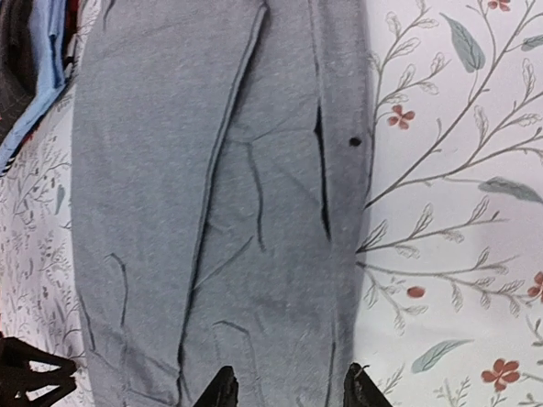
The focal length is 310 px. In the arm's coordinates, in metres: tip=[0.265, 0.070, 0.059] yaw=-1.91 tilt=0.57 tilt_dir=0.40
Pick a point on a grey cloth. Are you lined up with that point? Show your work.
Grey cloth: pixel (220, 174)
Spot straight below the gripper: (332, 326)
Error right in the image ≈ -0.059 m
Error up in the image ≈ 0.075 m
Image right, in the arm's axes = (cos(yaw), sin(yaw)) = (cos(-1.91), sin(-1.91)) = (-0.333, -0.943)
Image up, in the arm's axes = (-sin(yaw), cos(yaw)) = (0.943, -0.333)
Move = error right * image right + error up * image up = -0.059 * (-0.333, -0.943) + 0.075 * (0.943, -0.333) = (0.090, 0.031) m
New position = tip + move = (0.265, 0.070) + (0.090, 0.031) = (0.355, 0.101) m
Length of the move = sqrt(0.090^2 + 0.031^2) = 0.095 m
Lined up (within 0.02 m)? 0.095 >= 0.02, so no
